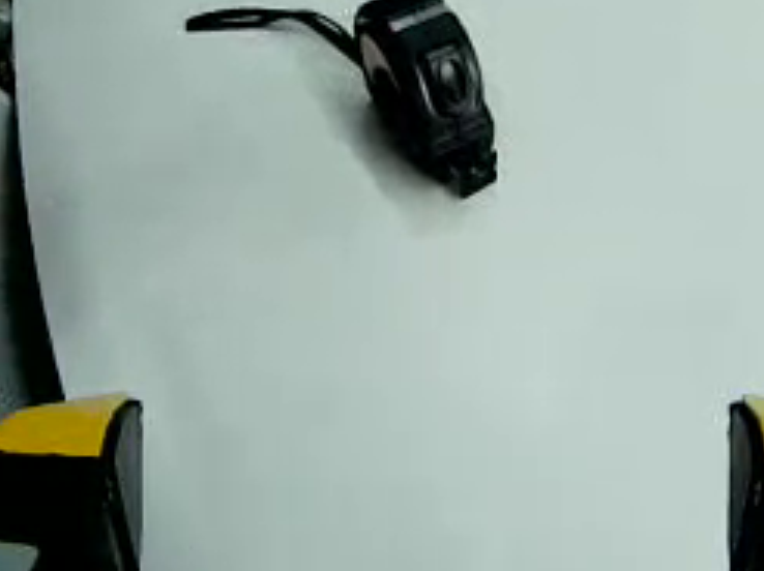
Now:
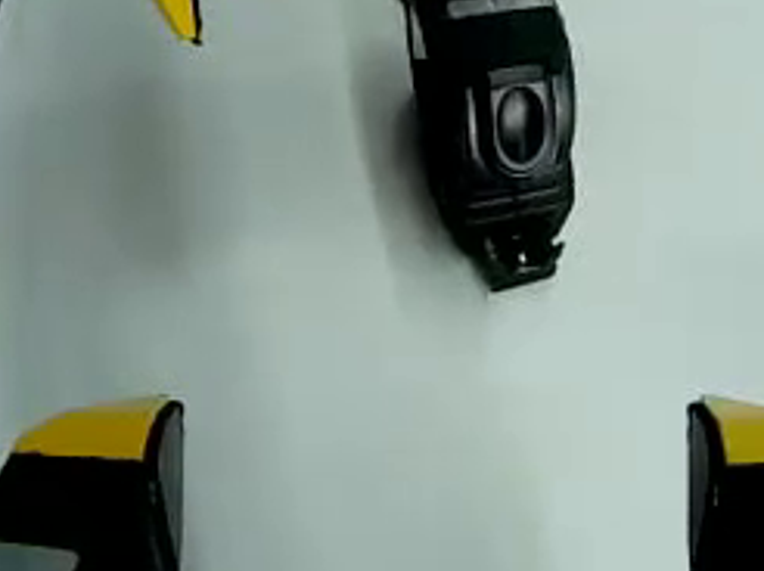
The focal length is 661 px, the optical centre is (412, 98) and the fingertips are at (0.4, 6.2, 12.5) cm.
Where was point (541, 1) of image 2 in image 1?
[443, 10]
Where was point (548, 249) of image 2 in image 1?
[488, 159]
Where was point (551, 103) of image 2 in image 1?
[466, 65]
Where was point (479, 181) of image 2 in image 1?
[436, 127]
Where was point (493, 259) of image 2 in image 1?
[457, 177]
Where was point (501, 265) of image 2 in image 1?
[462, 179]
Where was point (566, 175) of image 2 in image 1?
[486, 112]
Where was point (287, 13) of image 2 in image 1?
[258, 78]
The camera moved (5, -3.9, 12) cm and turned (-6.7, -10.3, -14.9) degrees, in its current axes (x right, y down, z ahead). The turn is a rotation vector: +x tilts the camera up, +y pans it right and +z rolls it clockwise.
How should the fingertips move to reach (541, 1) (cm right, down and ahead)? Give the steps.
In image 1: (443, 10)
Lens distortion: small
With the camera's turn undone = (443, 10) rotated by (6.7, 10.3, 14.9) degrees = (599, -46)
Shift in x = 599 - 541 = 58 px
Pixels from centre = 599 - 412 = 187 px
Depth = (focal length × move right - pixels from centre × move ahead) / shift = (661 × 5 - 187 × 12) / 58 = (3305 - 2244) / 58 = 1061 / 58 = 18.3 cm
Right of the camera ≈ 3.7 cm
Down from the camera ≈ -2.8 cm
From the fingertips = (right, down, depth) - fingertips = (3.7, -2.8, 18.3) - (0.4, 6.2, 12.5) = (3.3, -9.0, 5.8) cm
Between the fingers? no
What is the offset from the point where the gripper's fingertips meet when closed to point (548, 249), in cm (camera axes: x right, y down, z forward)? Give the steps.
In image 1: (488, 159)
Lens distortion: small
With the camera's turn undone = (488, 159) rotated by (6.7, 10.3, 14.9) degrees = (601, 117)
Shift in y = 117 - 249 = -132 px
Pixels from centre = 117 - 98 = 19 px
Depth = (focal length × move down - pixels from centre × move ahead) / shift = (661 × (-3.9) - 19 × 12) / (-132) = (-2577.9 - 228) / (-132) = -2805.9 / (-132) = 21.3 cm
Right of the camera ≈ 4.5 cm
Down from the camera ≈ 5.0 cm
From the fingertips = (right, down, depth) - fingertips = (4.5, 5.0, 21.3) - (0.4, 6.2, 12.5) = (4.1, -1.2, 8.8) cm
Between the fingers? no
